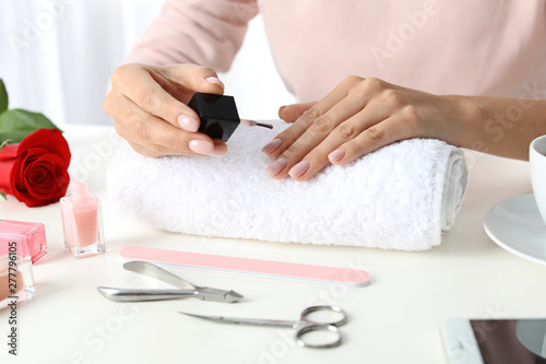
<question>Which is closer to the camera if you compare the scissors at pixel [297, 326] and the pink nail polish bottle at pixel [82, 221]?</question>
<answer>the scissors</answer>
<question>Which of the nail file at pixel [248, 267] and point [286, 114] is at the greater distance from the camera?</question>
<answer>point [286, 114]</answer>
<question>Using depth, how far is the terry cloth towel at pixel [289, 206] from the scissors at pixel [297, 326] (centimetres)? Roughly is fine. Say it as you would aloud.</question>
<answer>twelve centimetres</answer>
